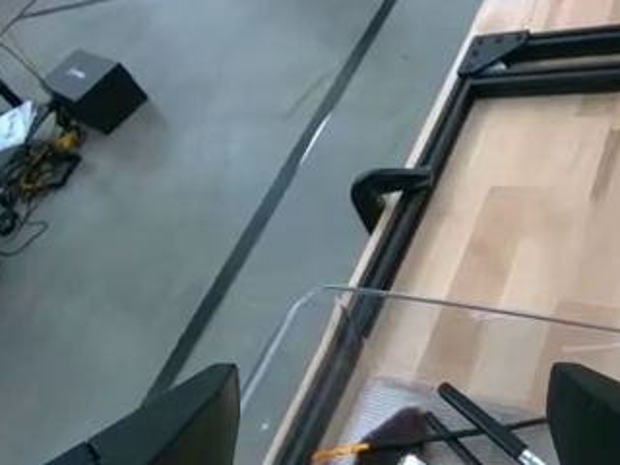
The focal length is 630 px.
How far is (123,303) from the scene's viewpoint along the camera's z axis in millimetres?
2156

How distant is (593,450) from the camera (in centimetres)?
8.7

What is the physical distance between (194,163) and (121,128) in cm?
68.4

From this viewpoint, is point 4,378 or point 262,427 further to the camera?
point 4,378

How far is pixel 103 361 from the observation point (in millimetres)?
2006

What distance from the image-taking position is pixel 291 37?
2.835 meters

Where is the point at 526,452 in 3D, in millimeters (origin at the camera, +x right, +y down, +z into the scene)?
(136, 138, 380)

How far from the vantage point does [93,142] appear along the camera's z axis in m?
3.060

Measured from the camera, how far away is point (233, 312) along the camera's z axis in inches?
74.08

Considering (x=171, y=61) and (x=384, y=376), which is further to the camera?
(x=171, y=61)

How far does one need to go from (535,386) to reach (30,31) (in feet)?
15.784

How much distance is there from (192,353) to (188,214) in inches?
25.46

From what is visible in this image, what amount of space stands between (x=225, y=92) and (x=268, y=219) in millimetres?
930

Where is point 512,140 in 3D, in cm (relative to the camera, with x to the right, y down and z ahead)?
(19.0, -8.5, 58.6)

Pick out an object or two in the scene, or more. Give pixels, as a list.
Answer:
- clear tray [316,341]

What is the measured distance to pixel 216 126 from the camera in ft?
8.649

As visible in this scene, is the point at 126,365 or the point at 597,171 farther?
the point at 126,365

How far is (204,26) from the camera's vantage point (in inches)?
130.92
